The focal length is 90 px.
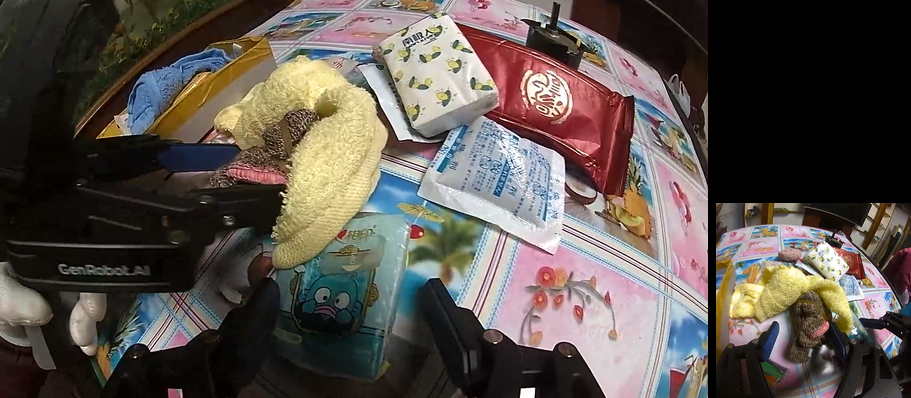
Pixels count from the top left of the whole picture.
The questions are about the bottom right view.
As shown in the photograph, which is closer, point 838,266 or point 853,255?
point 838,266

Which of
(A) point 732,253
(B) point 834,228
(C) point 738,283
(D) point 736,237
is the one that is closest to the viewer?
(C) point 738,283

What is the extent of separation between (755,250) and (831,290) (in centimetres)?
25.2

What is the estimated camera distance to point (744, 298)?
0.361 feet

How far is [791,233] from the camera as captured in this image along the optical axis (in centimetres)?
32.7

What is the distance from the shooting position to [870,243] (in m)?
1.687

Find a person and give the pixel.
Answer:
[904,269]

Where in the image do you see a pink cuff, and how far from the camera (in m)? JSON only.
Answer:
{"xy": [820, 330], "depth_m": 0.093}

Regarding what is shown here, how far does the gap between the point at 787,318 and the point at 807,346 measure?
58mm

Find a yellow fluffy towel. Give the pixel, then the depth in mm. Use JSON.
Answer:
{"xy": [789, 287], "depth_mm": 108}

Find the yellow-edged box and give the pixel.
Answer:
[722, 296]

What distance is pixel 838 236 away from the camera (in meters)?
0.480

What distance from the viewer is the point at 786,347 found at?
10.9 centimetres

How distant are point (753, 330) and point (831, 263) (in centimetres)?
16.6

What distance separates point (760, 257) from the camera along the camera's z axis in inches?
7.69

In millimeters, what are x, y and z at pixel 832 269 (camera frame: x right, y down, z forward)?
(34, -55, 154)

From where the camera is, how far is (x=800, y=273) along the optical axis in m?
0.123

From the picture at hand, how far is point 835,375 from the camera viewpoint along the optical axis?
101 mm

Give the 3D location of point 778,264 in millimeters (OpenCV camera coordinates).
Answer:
(-72, -77, 173)

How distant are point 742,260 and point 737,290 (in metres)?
0.116

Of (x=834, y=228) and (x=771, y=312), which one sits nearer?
(x=771, y=312)
